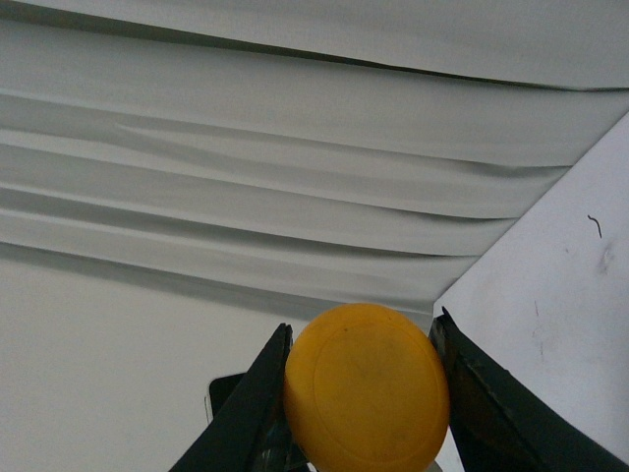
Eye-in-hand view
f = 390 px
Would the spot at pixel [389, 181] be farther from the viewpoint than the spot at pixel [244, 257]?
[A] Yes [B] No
B
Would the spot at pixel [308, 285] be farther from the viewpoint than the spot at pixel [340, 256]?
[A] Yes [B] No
A
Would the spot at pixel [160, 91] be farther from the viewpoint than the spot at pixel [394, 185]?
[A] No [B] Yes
A
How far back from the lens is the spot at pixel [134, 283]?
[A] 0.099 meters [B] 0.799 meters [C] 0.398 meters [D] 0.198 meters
B
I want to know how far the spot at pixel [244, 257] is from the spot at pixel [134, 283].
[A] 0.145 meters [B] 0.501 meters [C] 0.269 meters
C
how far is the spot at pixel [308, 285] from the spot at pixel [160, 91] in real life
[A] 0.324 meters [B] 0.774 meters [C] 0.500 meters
C
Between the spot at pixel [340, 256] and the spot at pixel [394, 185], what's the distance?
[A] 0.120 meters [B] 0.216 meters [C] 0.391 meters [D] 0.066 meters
B
